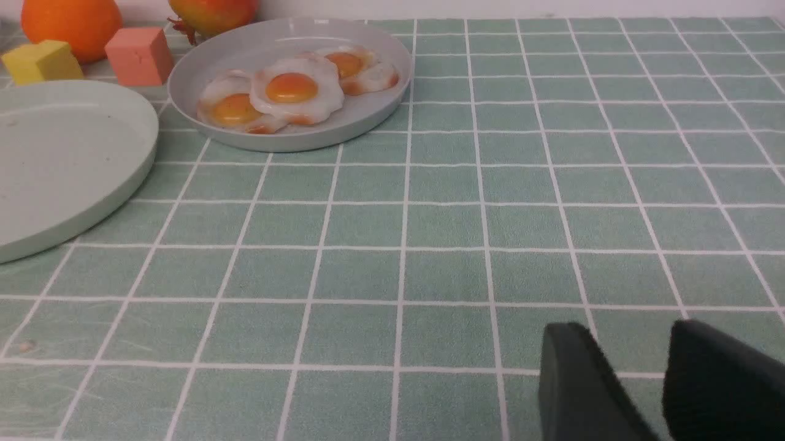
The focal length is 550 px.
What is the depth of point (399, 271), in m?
0.307
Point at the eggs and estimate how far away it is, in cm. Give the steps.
Location: (292, 89)
Edge pixels: (250, 102), (338, 82)
Apparent size = √((338 − 250)² + (102 − 82)²) = 90 px
Actual size ≈ 7.0 cm
Depth = focal length × actual size ÷ apparent size = 550 × 7.0 ÷ 90 = 42.8 cm
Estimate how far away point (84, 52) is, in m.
0.474
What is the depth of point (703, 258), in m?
0.310
